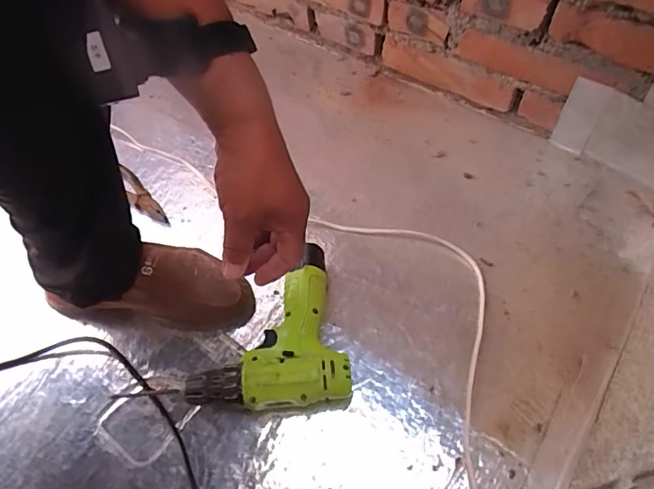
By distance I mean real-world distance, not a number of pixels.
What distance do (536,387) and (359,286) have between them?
0.231m

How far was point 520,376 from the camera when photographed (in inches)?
20.36

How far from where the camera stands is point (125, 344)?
22.62 inches

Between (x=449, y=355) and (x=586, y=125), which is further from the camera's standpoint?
(x=586, y=125)

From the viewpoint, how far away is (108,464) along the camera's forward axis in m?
0.495

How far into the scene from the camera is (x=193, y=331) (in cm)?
57.9

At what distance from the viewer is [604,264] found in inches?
23.10

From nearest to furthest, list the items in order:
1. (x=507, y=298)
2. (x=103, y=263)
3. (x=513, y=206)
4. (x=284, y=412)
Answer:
(x=103, y=263), (x=284, y=412), (x=507, y=298), (x=513, y=206)

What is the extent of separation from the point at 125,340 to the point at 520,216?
21.27 inches

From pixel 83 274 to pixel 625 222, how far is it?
25.80 inches

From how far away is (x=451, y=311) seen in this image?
565 millimetres

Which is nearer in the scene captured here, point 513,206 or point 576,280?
point 576,280

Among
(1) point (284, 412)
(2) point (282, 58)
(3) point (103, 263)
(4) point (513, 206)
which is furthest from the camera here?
(2) point (282, 58)

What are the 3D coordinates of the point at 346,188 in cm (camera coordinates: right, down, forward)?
(2.8, -8.3, 69.4)

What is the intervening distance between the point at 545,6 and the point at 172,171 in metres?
0.565

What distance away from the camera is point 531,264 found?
1.960 ft

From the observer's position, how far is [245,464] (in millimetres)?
487

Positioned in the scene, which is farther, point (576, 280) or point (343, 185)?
point (343, 185)

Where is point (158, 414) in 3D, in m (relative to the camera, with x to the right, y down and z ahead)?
(-0.187, 0.189, 0.519)

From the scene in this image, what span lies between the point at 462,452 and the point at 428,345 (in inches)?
4.62

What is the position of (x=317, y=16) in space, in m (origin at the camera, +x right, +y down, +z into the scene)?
(-0.017, -0.412, 0.841)

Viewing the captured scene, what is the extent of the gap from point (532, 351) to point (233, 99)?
0.428 m

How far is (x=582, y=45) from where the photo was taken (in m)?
0.577
